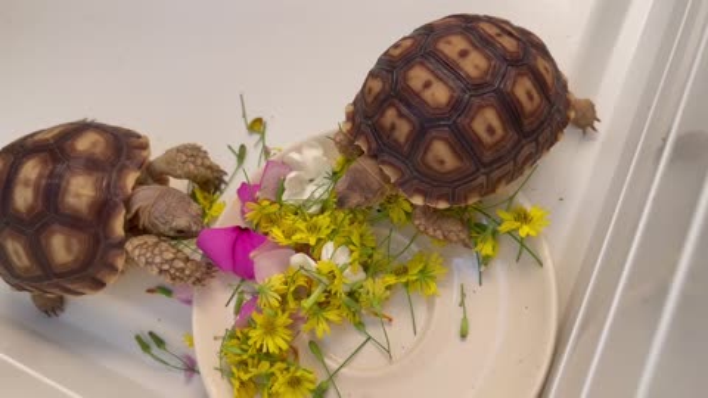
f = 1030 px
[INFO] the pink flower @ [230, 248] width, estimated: 2 cm
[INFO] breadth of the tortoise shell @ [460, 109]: 8 cm
